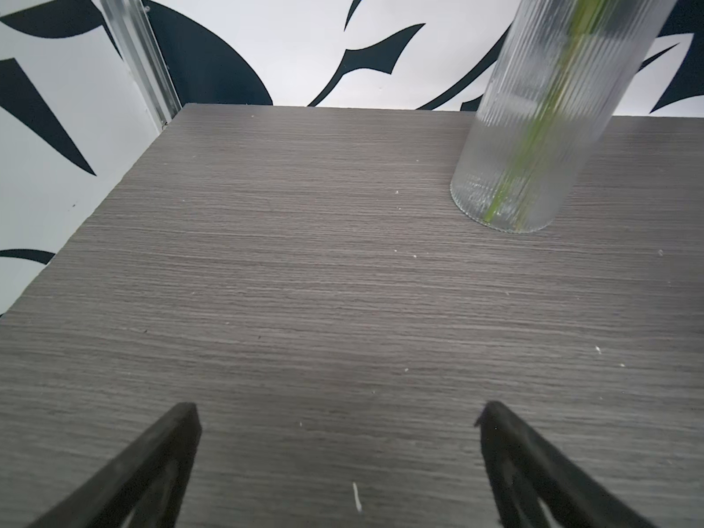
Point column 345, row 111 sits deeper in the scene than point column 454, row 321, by 185 millimetres.
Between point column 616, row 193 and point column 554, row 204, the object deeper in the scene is point column 616, row 193.
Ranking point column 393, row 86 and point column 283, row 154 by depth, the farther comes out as point column 393, row 86.
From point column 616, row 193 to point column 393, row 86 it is 274 millimetres.
